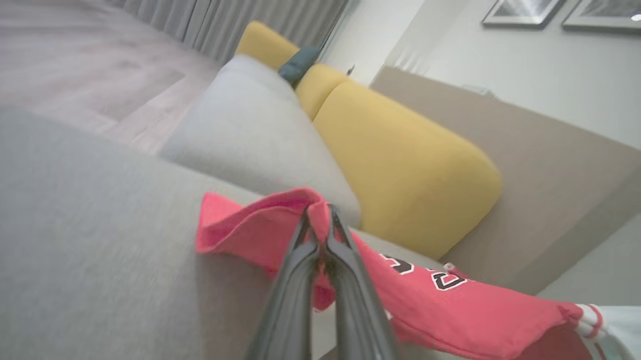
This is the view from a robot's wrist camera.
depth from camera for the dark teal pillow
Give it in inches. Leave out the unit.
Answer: 88.8
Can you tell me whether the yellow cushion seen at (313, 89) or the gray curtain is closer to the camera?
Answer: yellow cushion
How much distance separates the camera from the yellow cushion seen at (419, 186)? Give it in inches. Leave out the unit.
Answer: 27.4
